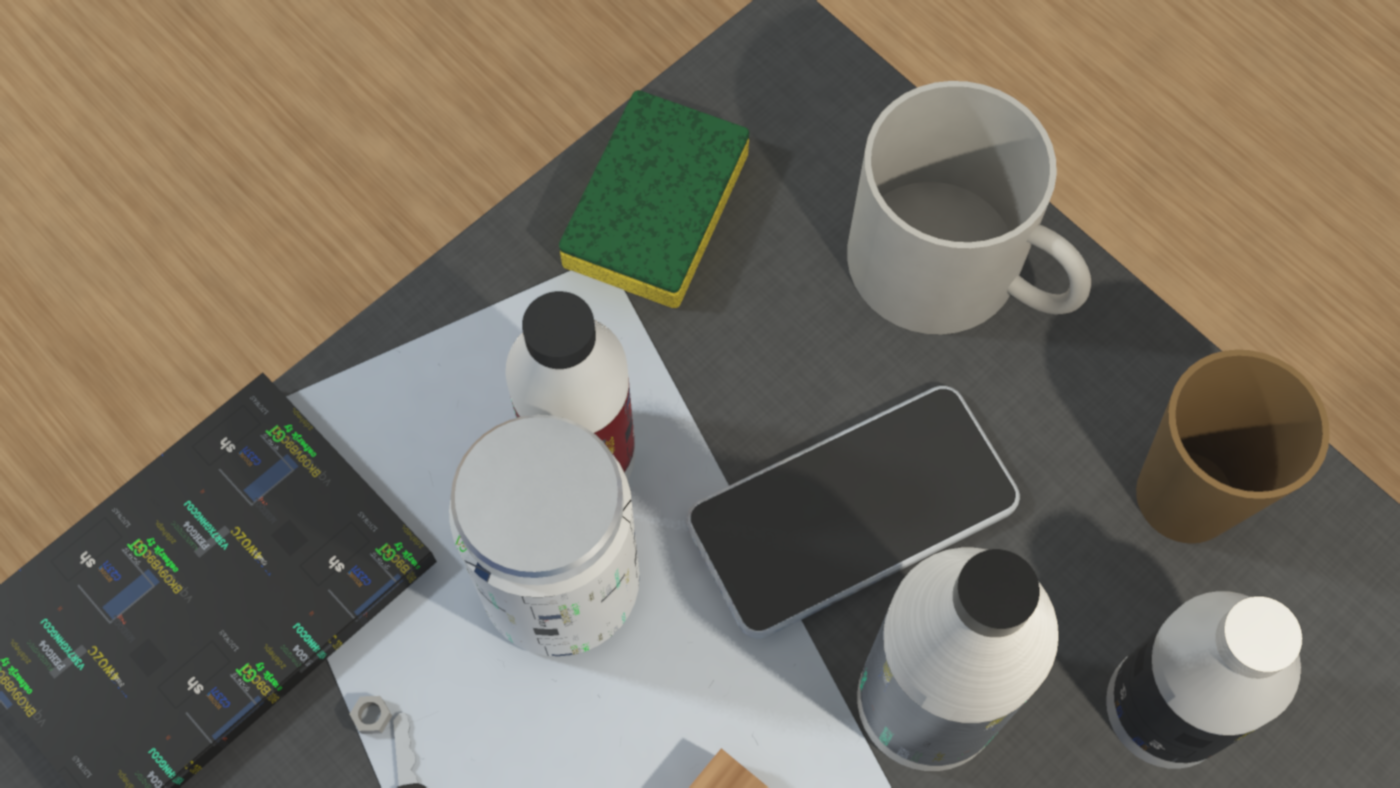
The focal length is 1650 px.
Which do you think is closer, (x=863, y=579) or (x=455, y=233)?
(x=863, y=579)

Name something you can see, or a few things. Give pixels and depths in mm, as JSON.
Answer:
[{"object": "mug", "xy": [956, 192], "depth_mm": 878}, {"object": "phone", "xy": [851, 511], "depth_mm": 805}]

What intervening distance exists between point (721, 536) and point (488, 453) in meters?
0.158

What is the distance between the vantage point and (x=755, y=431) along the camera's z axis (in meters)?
0.830

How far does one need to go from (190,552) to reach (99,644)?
0.191 ft

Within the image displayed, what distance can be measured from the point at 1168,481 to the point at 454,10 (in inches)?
44.37

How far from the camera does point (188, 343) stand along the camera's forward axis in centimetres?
154.2

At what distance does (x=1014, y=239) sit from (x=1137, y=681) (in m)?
0.208

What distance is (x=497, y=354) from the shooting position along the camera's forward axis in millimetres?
845

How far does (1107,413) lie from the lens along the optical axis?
2.739 ft

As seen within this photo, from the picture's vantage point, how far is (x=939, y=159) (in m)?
0.858

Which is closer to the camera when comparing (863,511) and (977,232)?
(863,511)

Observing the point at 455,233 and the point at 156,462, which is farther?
the point at 455,233

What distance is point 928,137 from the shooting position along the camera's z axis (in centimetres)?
83.7

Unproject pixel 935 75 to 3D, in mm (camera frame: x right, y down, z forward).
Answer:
(237, -320, 1656)

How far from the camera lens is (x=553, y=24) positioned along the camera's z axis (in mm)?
1678

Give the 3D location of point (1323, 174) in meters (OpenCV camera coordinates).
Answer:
(0.611, -0.215, 1.615)

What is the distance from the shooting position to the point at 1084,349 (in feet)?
2.782
